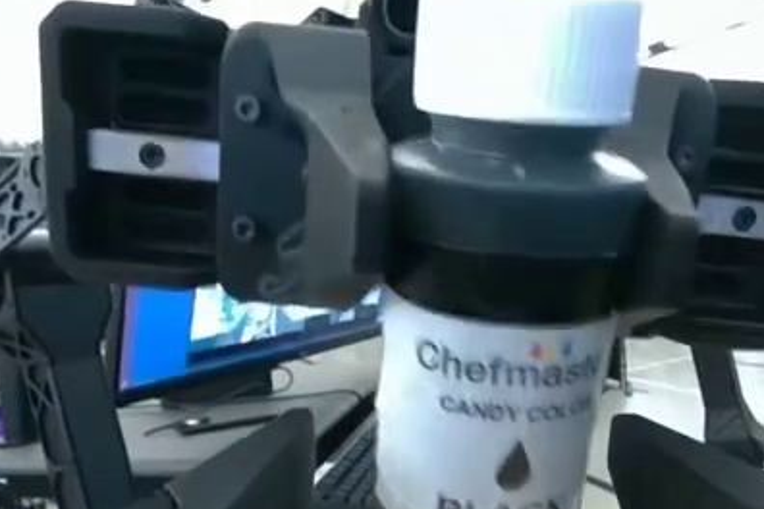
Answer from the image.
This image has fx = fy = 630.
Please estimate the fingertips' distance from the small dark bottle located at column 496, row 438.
About 1 inch.
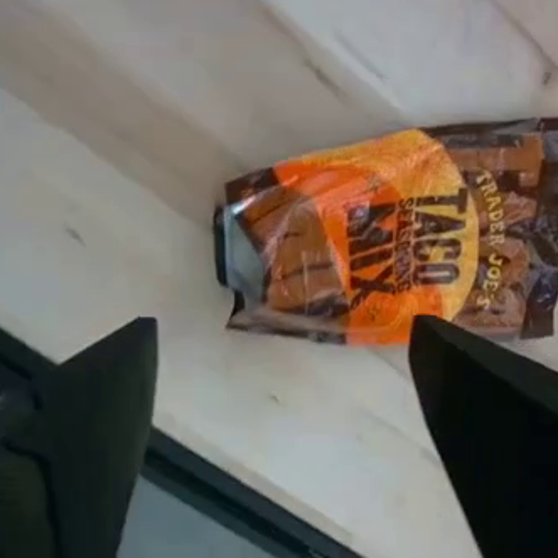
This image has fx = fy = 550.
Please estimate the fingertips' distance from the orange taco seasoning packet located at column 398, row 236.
About 4 inches.
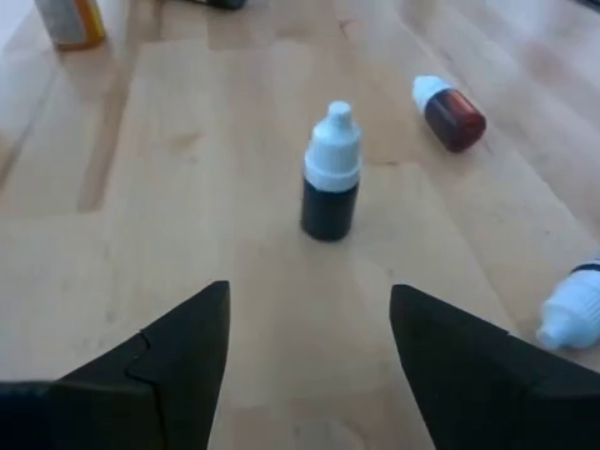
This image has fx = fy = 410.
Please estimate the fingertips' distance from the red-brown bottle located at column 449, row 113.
About 4 inches.
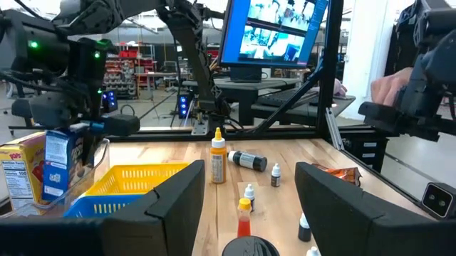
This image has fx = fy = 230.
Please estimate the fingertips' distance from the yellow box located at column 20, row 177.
About 15 inches.
